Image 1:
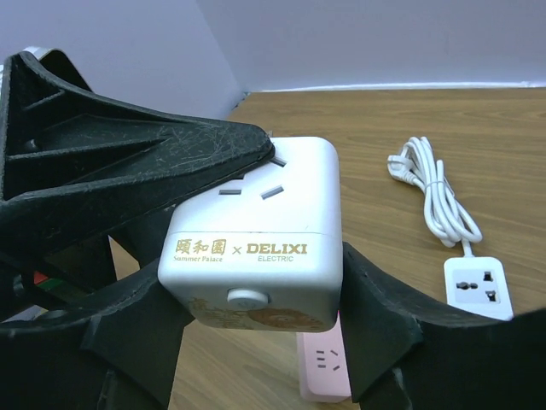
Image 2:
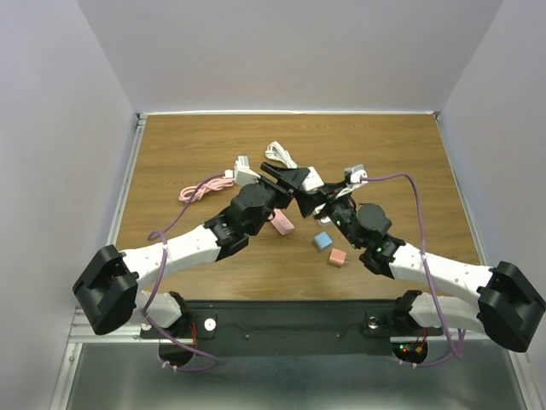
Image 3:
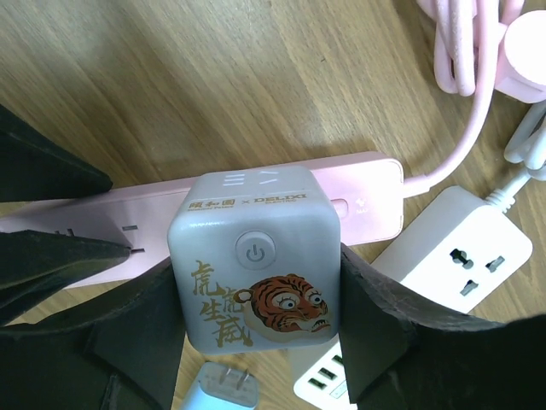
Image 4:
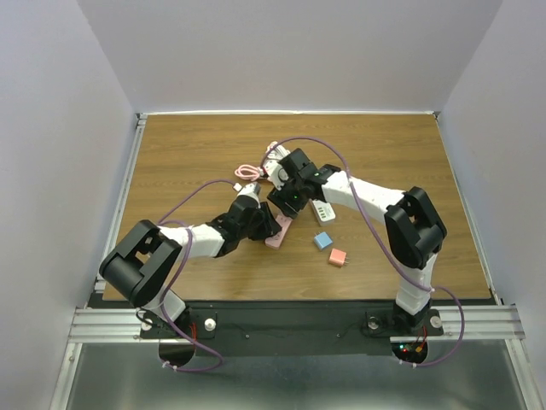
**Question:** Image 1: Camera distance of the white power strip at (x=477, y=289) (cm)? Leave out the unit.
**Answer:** 29.5

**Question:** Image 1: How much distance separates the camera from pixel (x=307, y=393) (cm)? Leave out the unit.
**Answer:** 30.7

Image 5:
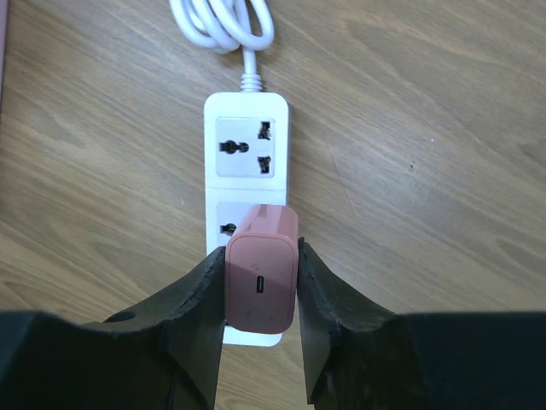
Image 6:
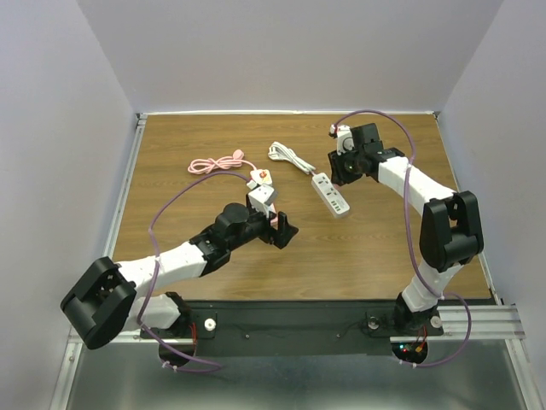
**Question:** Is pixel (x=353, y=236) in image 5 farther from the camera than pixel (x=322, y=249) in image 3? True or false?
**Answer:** True.

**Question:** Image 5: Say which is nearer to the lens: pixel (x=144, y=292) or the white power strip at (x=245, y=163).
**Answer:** white power strip at (x=245, y=163)

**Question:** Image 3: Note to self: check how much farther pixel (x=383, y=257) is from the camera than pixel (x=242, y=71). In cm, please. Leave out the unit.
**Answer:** 3.9

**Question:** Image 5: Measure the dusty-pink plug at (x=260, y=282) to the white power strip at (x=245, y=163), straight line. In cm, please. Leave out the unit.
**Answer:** 8.7

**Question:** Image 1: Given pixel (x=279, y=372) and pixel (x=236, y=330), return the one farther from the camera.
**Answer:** pixel (x=236, y=330)

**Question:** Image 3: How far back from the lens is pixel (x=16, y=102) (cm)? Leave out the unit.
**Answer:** 16.4

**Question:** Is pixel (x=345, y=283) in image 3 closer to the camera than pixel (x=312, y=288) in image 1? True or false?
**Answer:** False.

